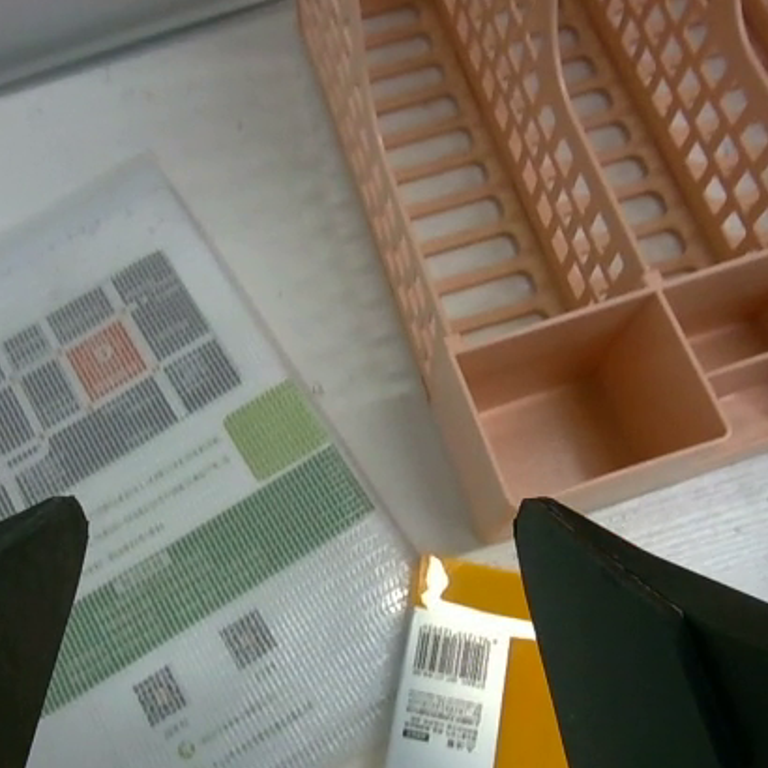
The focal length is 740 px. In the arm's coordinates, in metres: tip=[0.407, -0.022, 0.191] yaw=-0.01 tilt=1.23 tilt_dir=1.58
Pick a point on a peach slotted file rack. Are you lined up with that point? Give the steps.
Peach slotted file rack: at (641, 184)
Going straight down, the gripper lands at: (351, 612)
Offset right in the picture: about 0.155 m
Offset up in the picture: about 0.213 m
Picture right, in the arm's axes = (cos(yaw), sin(yaw)) = (cos(-0.01), sin(-0.01)) = (1.000, -0.010)
Picture up, in the arm's axes = (-sin(yaw), cos(yaw)) = (0.010, 1.000)
Move = offset right * picture right + offset up * picture up = 0.155 * (1.000, -0.010) + 0.213 * (0.010, 1.000) = (0.157, 0.211) m
New position = tip + move = (0.407, -0.022) + (0.157, 0.211) = (0.564, 0.189) m
Distance to move = sqrt(0.157^2 + 0.211^2) = 0.263 m
Lined up (within 0.02 m)? 0.263 >= 0.02, so no
